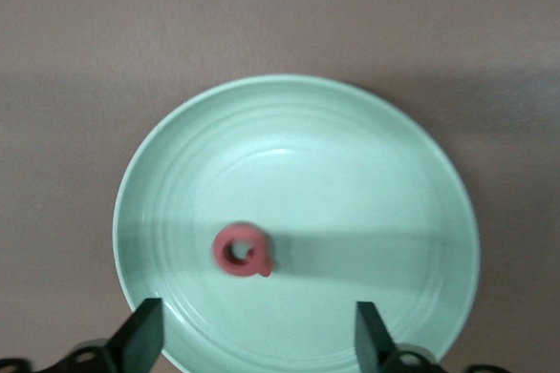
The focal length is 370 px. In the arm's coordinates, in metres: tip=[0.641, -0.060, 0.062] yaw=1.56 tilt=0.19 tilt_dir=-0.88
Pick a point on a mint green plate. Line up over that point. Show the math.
Mint green plate: pixel (359, 202)
Spot straight below the gripper: (280, 265)
Gap right in the picture ≈ 0.046 m
Gap up in the picture ≈ 0.040 m
Picture right, in the arm's axes = (cos(yaw), sin(yaw)) = (cos(1.56), sin(1.56)) = (0.011, 1.000)
Picture up, in the arm's axes = (-sin(yaw), cos(yaw)) = (-1.000, 0.011)
Move = gap right · picture right + gap up · picture up = 0.046 · (0.011, 1.000) + 0.040 · (-1.000, 0.011) = (-0.039, 0.046) m
Target = tip + move = (0.641, -0.060) + (-0.039, 0.046) = (0.602, -0.014) m
Length of the move = √((-0.039)² + 0.046²) = 0.060 m
Lined up already (within 0.02 m)? 0.060 ≥ 0.02, so no
